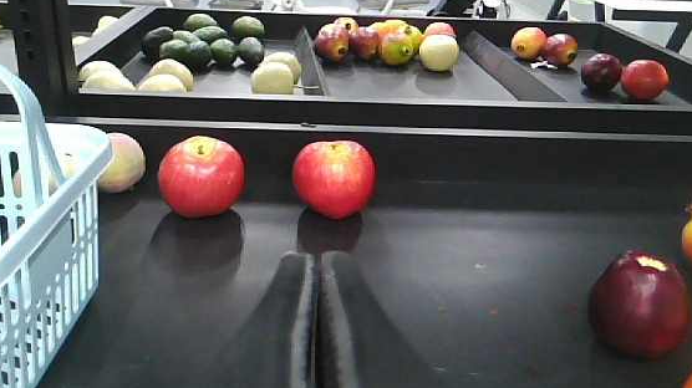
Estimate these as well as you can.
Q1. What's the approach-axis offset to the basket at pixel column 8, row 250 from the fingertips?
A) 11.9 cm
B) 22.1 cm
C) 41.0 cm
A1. B) 22.1 cm

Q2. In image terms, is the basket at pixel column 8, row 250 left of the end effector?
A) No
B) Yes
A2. B) Yes

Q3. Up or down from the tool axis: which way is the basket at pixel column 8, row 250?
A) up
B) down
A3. B) down

